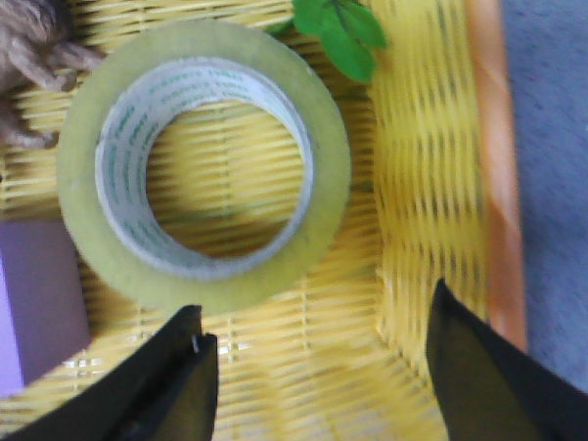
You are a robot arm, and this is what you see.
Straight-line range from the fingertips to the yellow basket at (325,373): 11cm.
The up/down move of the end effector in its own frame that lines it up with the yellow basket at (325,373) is 8cm down.
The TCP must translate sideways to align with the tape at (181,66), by 5cm left.
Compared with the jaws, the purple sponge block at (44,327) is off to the left.
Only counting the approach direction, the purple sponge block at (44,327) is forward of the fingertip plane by 6cm.
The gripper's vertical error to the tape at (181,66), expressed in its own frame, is 6cm up.
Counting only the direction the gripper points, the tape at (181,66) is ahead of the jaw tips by 10cm.
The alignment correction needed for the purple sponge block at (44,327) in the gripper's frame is 11cm left and 4cm down.
